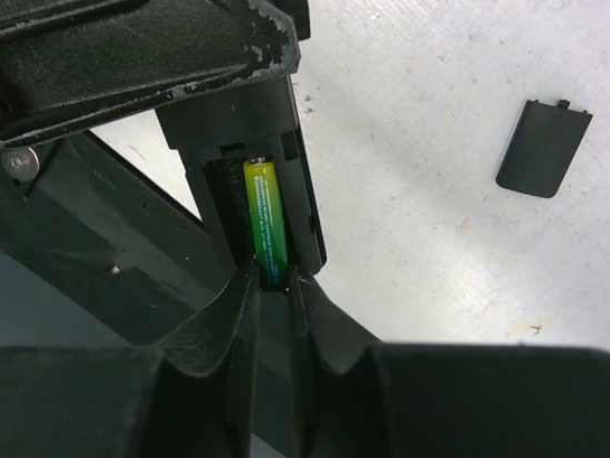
If you stretched a string from the spot at (490, 276) straight to the spot at (197, 7), how long would it be? I need it in mm. Answer: 289 millimeters
If you stretched a string from the spot at (18, 95) straight to the spot at (262, 92), how long would it be? I need it in mm. Answer: 61 millimeters
If you stretched a string from the spot at (515, 291) straight to the spot at (57, 334), how long would it be? I need it in mm. Answer: 380 millimeters
depth of the spot at (490, 276)
I need it in mm. Answer: 322 millimeters
Tell me: the spot at (18, 95) or the spot at (57, 334), which is nearer the camera? Answer: The spot at (18, 95)
